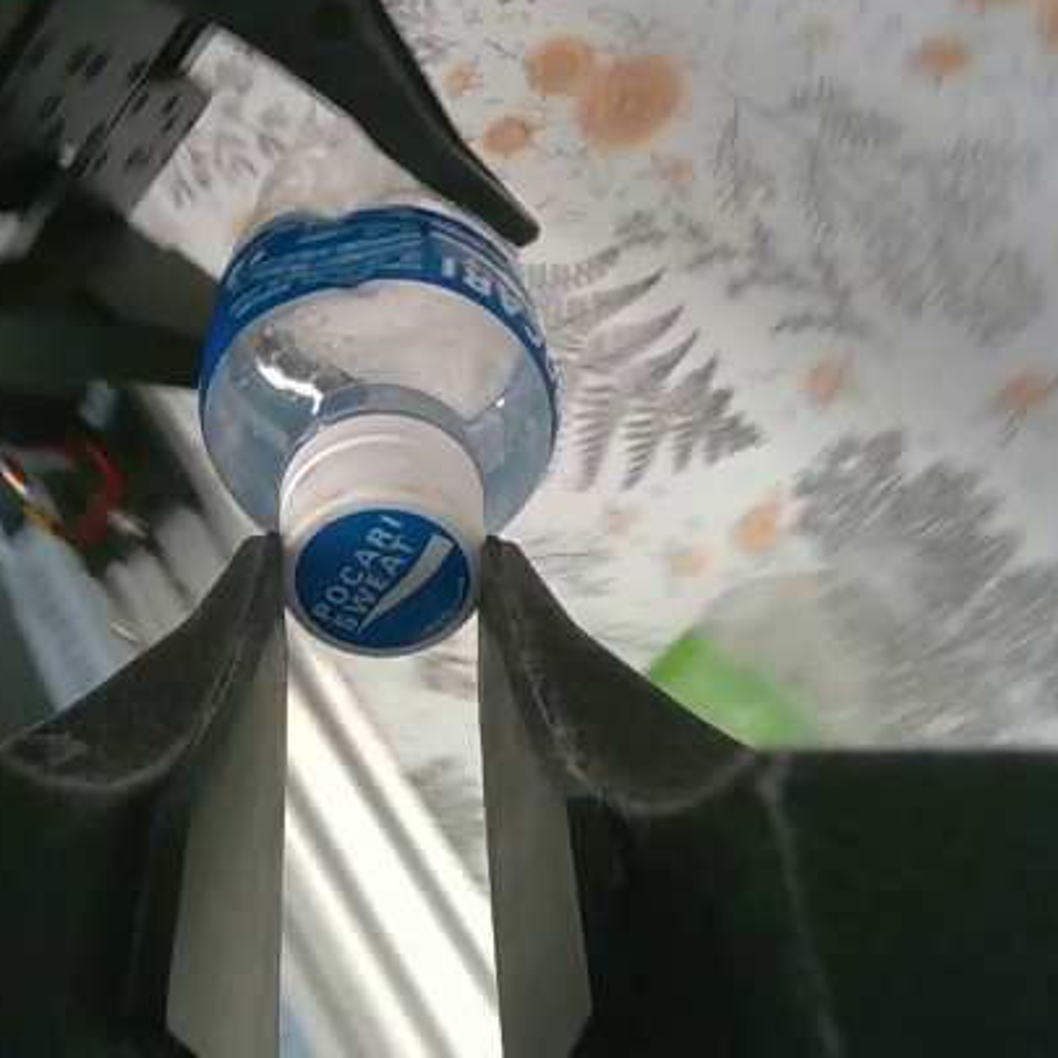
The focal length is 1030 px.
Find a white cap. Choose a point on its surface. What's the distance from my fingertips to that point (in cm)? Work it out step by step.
Where the fingertips would meet: pixel (392, 559), depth ≈ 14.9 cm
White cap: pixel (380, 508), depth ≈ 13.4 cm
Ahead = object depth - fingertip depth = 13.4 - 14.9 = -1.5 cm
Right of the fingertips ≈ -0.1 cm
Down from the fingertips ≈ -0.9 cm
Straight-line distance = √(ahead² + right² + down²) = √((-1.5)² + (-0.1)² + (-0.9)²) = 1.8 cm
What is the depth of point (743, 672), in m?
0.30
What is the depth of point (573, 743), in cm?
7.6
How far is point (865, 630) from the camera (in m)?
0.34
